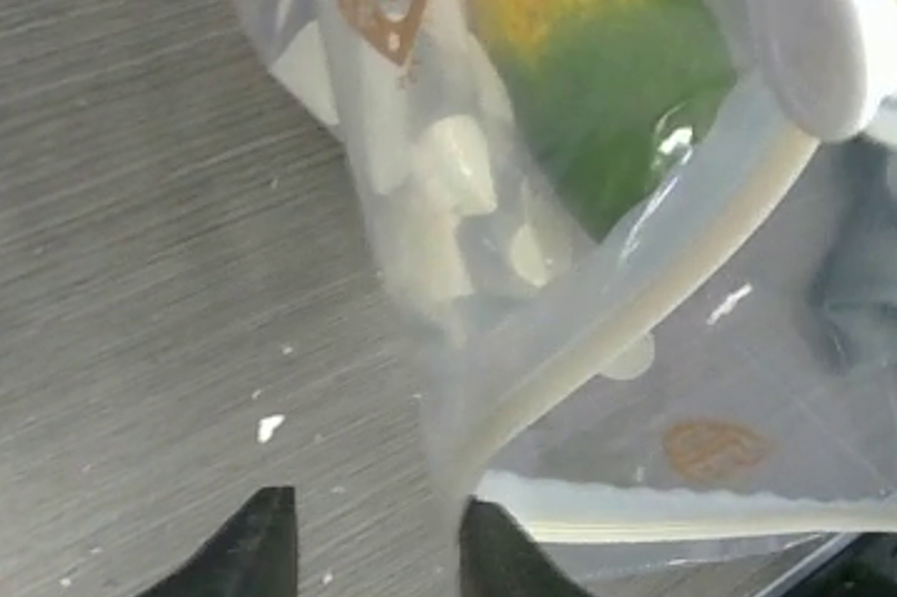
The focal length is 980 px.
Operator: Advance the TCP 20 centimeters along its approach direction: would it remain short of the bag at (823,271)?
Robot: yes
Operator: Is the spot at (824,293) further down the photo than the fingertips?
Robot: no
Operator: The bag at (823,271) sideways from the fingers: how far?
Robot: 8.5 inches right
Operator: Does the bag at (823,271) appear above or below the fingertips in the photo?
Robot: above
